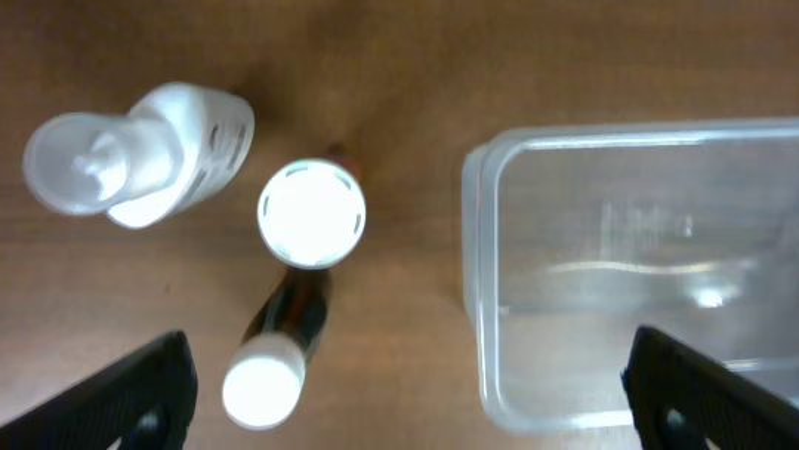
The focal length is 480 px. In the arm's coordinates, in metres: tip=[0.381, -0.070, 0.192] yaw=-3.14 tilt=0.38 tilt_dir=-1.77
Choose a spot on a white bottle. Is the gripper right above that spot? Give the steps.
White bottle: pixel (133, 166)
Going straight down, the gripper lands at: (387, 212)
Gap right in the picture ≈ -0.084 m
Gap up in the picture ≈ 0.034 m
Picture right, in the arm's axes = (cos(yaw), sin(yaw)) = (cos(-3.14), sin(-3.14)) = (-1.000, -0.002)
Picture up, in the arm's axes = (-sin(yaw), cos(yaw)) = (0.002, -1.000)
Move = gap right * picture right + gap up * picture up = -0.084 * (-1.000, -0.002) + 0.034 * (0.002, -1.000) = (0.084, -0.034) m
Goal = tip + move = (0.381, -0.070) + (0.084, -0.034) = (0.465, -0.104) m
Distance to move = sqrt(0.084^2 + (-0.034)^2) = 0.091 m
Lined up (within 0.02 m)? 0.091 >= 0.02, so no
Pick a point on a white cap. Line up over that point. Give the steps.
White cap: pixel (311, 206)
Going straight down, the gripper lands at: (387, 212)
Gap right in the picture ≈ -0.028 m
Gap up in the picture ≈ 0.022 m
Picture right, in the arm's axes = (cos(yaw), sin(yaw)) = (cos(-3.14), sin(-3.14)) = (-1.000, -0.002)
Picture up, in the arm's axes = (-sin(yaw), cos(yaw)) = (0.002, -1.000)
Move = gap right * picture right + gap up * picture up = -0.028 * (-1.000, -0.002) + 0.022 * (0.002, -1.000) = (0.028, -0.022) m
Goal = tip + move = (0.381, -0.070) + (0.028, -0.022) = (0.409, -0.092) m
Distance to move = sqrt(0.028^2 + (-0.022)^2) = 0.036 m
Lined up to begin with (within 0.02 m)? 0.036 >= 0.02, so no
